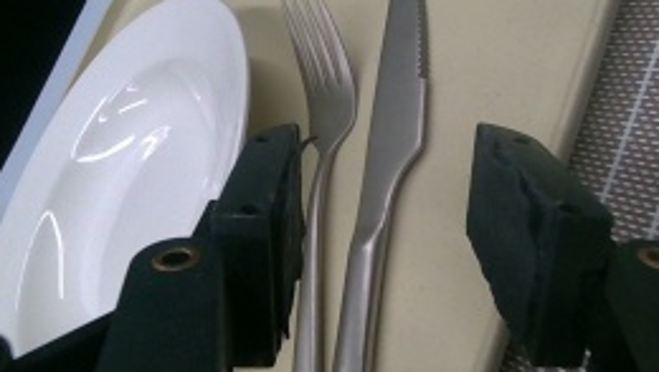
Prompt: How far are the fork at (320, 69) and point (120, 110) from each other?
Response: ~13.3 cm

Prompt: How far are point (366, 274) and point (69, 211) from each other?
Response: ~19.9 cm

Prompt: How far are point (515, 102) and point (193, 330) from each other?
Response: ~12.1 cm

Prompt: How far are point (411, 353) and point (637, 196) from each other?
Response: ~7.0 cm

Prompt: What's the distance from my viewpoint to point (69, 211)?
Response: ~29.5 cm

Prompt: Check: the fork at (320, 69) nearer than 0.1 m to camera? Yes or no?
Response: no

